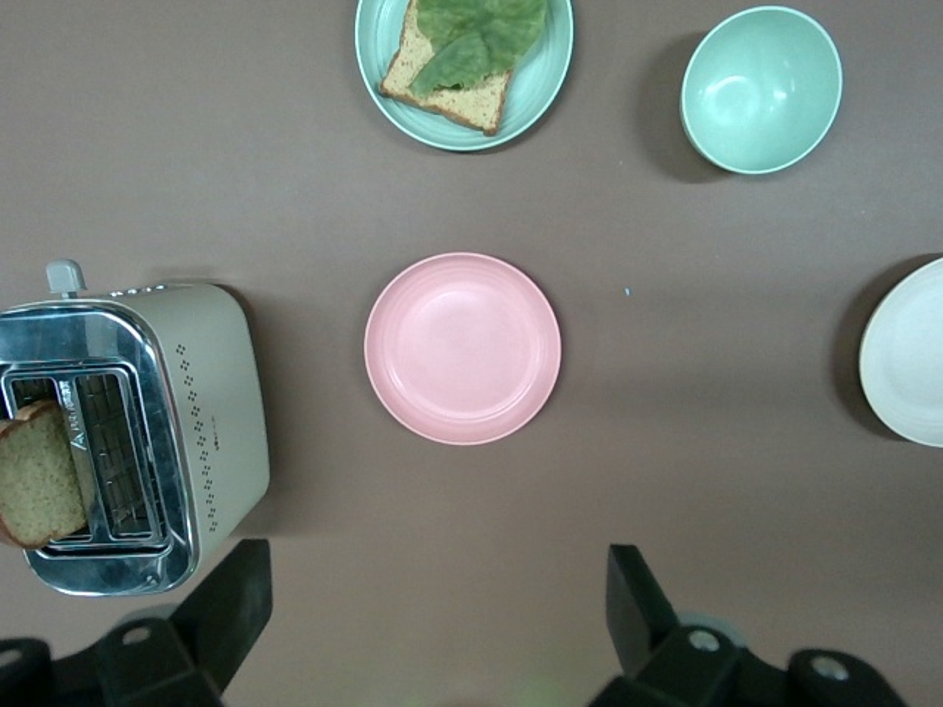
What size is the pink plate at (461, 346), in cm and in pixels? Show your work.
True span ≈ 20.3 cm
Opposite edges: (364, 349), (562, 349)
Span in pixels = 562 - 364 = 198 px
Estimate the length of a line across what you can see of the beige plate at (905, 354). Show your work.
True span ≈ 15.1 cm
Opposite edges: (900, 282), (900, 435)
Span in pixels = 435 - 282 = 153 px
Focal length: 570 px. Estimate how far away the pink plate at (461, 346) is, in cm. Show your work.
Depth = focal length * true span / span in pixels = 570 * 20.3 / 198 = 58.4 cm
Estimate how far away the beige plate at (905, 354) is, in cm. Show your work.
Depth = focal length * true span / span in pixels = 570 * 15.1 / 153 = 56.3 cm
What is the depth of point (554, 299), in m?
0.583
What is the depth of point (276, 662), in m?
0.690
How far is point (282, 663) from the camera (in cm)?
69.0
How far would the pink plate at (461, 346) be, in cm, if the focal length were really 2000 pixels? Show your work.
Depth = focal length * true span / span in pixels = 2000 * 20.3 / 198 = 205.1 cm
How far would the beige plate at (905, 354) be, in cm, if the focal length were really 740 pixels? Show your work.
Depth = focal length * true span / span in pixels = 740 * 15.1 / 153 = 73.0 cm
